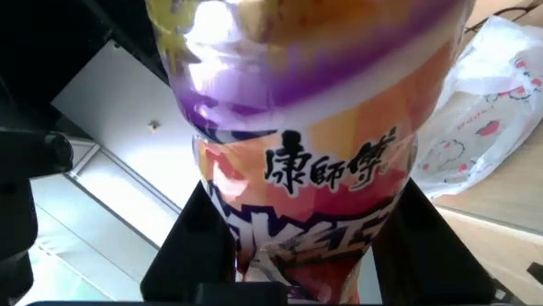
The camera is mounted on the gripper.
Depth comparison between the bottle near [306, 125] and the spot at [135, 129]: which is farther?
A. the spot at [135, 129]
B. the bottle near [306, 125]
=> A. the spot at [135, 129]
how far is it the spot at [135, 129] to the bottle near [306, 125]
A. 4971 mm
B. 11445 mm
C. 3276 mm
D. 7543 mm
=> C. 3276 mm
i need the depth for the spot at [476, 179]
A. 754 mm
B. 354 mm
C. 3432 mm
D. 1609 mm
=> B. 354 mm
